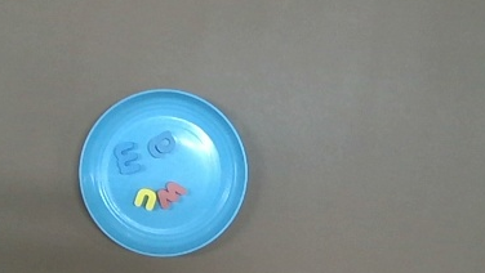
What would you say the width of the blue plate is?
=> 20 cm.
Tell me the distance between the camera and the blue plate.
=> 60 cm.
